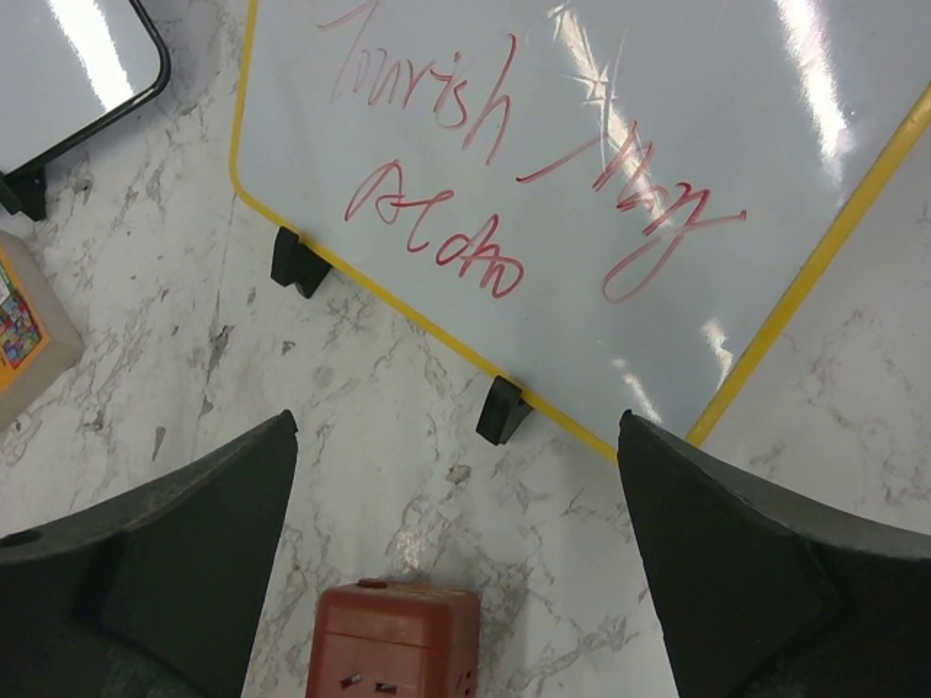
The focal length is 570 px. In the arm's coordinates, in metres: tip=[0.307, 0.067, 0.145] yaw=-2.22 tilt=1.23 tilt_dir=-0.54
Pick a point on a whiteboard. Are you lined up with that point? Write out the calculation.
Whiteboard: at (589, 188)
Where the gripper would land if lowered vertically: (538, 486)
Gap right in the picture ≈ 0.039 m
Gap up in the picture ≈ 0.101 m
Picture right, in the arm's axes = (cos(yaw), sin(yaw)) = (cos(-2.22), sin(-2.22)) = (-0.605, -0.797)
Picture up, in the arm's axes = (-sin(yaw), cos(yaw)) = (0.797, -0.605)
Move = gap right × picture right + gap up × picture up = 0.039 × (-0.605, -0.797) + 0.101 × (0.797, -0.605) = (0.057, -0.092) m
Target = tip + move = (0.307, 0.067) + (0.057, -0.092) = (0.364, -0.025) m
Length of the move = √(0.057² + (-0.092)²) = 0.108 m
Lined up (within 0.02 m)? 0.108 ≥ 0.02, so no
